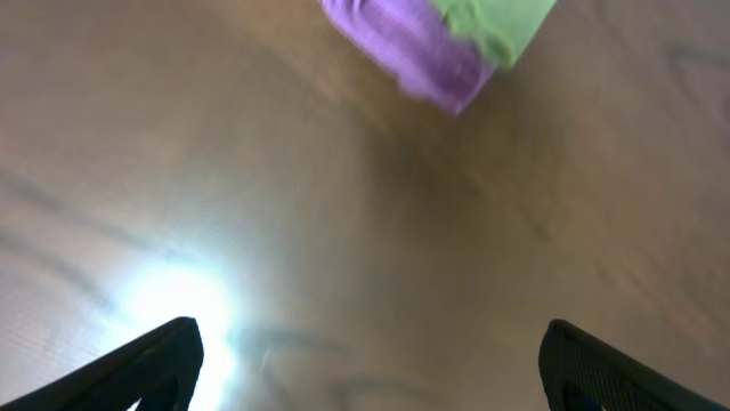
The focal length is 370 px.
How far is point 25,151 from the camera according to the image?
27.9 centimetres

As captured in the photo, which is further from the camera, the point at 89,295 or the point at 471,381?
the point at 471,381

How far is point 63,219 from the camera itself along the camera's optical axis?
28.4cm

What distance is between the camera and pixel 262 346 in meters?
0.312

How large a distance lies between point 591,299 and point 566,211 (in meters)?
0.094

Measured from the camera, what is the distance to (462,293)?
0.346 meters

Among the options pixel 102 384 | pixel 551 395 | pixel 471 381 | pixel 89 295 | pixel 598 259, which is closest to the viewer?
pixel 102 384

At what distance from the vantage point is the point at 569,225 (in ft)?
1.204

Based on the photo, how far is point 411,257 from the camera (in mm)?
337

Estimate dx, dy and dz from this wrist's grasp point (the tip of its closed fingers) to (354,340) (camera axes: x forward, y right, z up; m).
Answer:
(0.232, -0.011, -0.085)

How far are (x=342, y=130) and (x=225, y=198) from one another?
4.51 inches

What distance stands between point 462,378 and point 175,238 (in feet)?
0.933

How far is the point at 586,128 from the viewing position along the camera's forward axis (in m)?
0.371

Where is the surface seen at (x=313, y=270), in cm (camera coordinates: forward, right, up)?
(32.0, -4.7, -5.5)

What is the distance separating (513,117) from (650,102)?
0.161m

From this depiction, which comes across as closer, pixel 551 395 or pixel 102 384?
pixel 102 384

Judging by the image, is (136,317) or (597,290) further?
(597,290)

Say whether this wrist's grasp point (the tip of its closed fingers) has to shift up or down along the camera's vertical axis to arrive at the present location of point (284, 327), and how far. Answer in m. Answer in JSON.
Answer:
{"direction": "down", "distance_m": 0.069}

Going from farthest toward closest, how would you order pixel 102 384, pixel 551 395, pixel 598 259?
pixel 598 259 > pixel 551 395 > pixel 102 384

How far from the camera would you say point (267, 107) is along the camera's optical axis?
313 millimetres

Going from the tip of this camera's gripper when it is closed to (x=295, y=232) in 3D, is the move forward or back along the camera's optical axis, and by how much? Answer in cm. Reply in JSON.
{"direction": "forward", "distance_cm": 22.2}

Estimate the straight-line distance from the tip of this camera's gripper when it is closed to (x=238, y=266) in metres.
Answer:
0.239

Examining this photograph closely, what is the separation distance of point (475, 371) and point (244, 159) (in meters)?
0.286

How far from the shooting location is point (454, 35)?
0.264 metres

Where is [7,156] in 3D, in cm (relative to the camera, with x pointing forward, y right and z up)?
(27.7, -27.2, 3.7)

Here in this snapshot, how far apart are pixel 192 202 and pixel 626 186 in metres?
0.419

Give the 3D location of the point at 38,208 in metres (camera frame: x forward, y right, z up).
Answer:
(0.280, -0.252, -0.002)
